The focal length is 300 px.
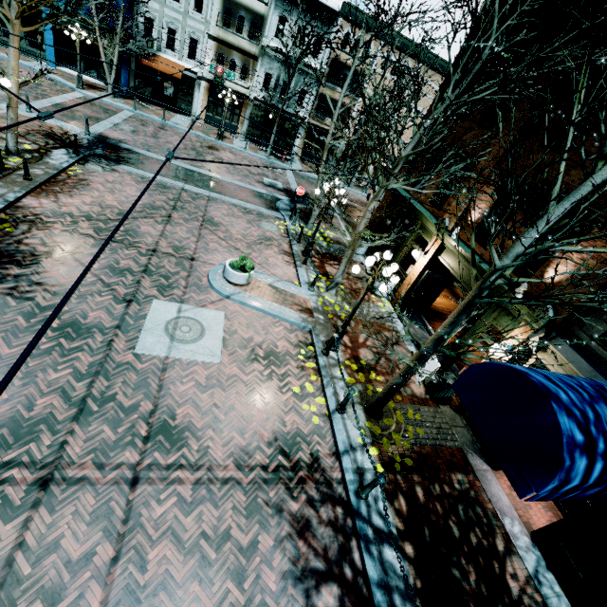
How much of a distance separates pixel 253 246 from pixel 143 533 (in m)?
10.7

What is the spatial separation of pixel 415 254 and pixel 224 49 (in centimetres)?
2487

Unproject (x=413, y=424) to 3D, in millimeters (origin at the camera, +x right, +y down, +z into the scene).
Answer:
(3119, 3443, 8641)

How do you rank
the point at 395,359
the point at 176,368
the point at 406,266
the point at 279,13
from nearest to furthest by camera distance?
the point at 176,368
the point at 395,359
the point at 406,266
the point at 279,13

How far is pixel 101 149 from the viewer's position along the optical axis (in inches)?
606

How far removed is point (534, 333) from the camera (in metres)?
7.82

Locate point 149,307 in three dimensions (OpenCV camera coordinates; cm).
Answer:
(-436, 12, 858)

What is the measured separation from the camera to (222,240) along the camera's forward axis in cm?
1293

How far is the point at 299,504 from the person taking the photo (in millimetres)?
6078

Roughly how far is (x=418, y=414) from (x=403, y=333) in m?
3.92

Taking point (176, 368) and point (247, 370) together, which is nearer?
point (176, 368)

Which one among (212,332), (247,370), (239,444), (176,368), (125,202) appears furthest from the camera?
(125,202)

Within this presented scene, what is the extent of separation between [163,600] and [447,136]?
52.9ft

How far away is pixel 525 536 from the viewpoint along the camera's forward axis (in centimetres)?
722

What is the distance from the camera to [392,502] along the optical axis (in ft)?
22.0

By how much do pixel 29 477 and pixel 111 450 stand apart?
1.13 m

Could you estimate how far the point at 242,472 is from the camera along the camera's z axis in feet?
20.1

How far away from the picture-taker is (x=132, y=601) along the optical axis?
4.30 metres

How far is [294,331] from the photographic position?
1009cm

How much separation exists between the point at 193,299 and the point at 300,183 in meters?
17.7

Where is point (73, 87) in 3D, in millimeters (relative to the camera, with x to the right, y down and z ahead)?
(-16092, -15096, 21234)
